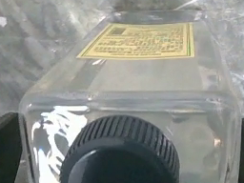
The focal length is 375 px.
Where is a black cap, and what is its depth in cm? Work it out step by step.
Pixel: (131, 133)
Edges: (60, 175), (178, 175)
Apparent span = 178 - 60 = 118 px
Actual span: about 3.5 cm
Distance = focal length * actual span / apparent span = 375 * 3.5 / 118 = 11.1 cm
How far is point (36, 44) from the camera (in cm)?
28.9
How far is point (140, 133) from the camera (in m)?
0.11
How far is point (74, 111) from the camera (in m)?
0.12
